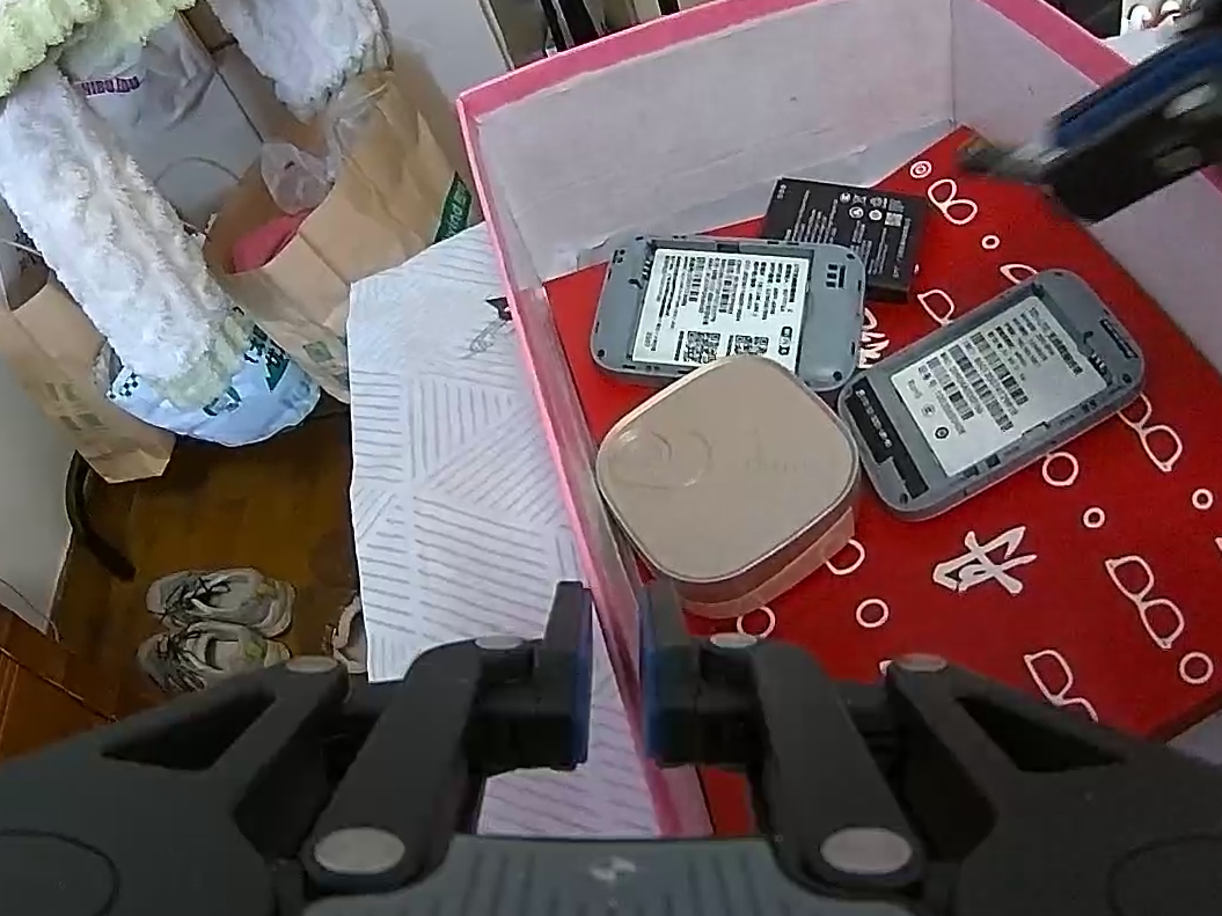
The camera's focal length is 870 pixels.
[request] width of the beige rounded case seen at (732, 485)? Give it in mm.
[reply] 74 mm
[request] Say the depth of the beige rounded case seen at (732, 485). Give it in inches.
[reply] 10.2 in
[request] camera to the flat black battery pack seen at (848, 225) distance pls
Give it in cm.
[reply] 32.9 cm
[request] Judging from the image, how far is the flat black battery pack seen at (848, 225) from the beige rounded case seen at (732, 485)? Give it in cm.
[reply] 13.2 cm
